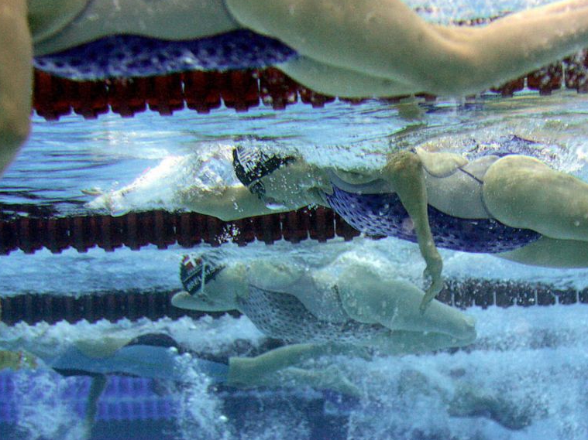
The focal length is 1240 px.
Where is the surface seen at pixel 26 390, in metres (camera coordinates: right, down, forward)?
(-7.63, 4.86, 35.47)

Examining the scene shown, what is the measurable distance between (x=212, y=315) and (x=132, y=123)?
1045 cm

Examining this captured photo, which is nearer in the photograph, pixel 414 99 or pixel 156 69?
pixel 156 69

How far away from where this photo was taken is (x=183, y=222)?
13.8 metres

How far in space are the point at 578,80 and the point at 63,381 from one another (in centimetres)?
2799

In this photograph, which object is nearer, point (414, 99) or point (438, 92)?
point (438, 92)

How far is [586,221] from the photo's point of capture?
7.63 metres

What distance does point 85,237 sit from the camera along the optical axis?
46.5 ft

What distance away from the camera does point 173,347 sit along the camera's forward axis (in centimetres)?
2617

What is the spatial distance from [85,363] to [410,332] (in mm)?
10562

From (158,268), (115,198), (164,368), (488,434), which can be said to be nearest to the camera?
(115,198)

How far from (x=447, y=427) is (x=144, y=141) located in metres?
29.7

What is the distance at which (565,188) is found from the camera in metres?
7.71

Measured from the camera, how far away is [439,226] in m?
8.73

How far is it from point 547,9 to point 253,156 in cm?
568

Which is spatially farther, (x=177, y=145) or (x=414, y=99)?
(x=177, y=145)

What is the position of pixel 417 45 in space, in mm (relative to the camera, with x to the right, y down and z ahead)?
(436, -620, 4397)

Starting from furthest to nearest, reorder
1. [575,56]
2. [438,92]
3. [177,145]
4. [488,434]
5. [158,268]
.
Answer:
[488,434] > [158,268] > [177,145] > [575,56] > [438,92]

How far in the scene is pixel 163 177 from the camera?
12.5m

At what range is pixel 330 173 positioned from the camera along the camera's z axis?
9.44m

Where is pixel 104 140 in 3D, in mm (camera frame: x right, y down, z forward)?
(-1628, -687, 10707)

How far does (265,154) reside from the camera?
417 inches

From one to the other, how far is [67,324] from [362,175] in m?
13.9
